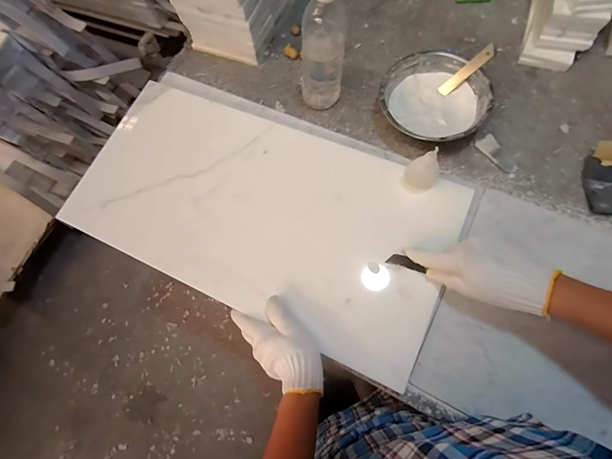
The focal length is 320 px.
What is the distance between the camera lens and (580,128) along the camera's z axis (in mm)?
517

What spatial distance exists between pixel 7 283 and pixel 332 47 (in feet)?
4.824

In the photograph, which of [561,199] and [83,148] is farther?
[83,148]

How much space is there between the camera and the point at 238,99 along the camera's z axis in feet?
1.902

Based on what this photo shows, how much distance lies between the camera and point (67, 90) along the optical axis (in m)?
1.210

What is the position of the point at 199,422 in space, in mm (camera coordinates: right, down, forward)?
(-396, 713, 1160)

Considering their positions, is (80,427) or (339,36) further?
(80,427)

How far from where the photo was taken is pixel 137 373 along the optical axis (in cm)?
122.1

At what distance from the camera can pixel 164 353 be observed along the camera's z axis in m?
1.235

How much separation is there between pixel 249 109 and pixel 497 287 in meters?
0.471

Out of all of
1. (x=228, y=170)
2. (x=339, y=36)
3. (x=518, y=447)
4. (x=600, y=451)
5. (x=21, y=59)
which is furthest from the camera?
(x=21, y=59)

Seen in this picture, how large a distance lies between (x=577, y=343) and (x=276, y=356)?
0.378 metres

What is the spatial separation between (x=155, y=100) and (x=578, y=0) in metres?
0.700

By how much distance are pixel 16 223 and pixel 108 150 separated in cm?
114.2

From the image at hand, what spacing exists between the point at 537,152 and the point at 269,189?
16.75 inches

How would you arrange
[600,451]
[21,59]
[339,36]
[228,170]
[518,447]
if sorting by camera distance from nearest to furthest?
[600,451] < [518,447] < [339,36] < [228,170] < [21,59]

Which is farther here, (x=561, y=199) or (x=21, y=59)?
(x=21, y=59)

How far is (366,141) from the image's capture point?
1.770 feet

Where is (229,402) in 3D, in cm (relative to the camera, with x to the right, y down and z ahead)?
(-28.5, 64.1, 116.3)

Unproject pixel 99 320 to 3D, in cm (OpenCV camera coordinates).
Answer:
(-86.4, 38.0, 129.7)

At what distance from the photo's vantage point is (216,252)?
490 mm

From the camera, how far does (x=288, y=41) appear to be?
63.6cm

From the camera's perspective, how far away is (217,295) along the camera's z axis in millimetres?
462
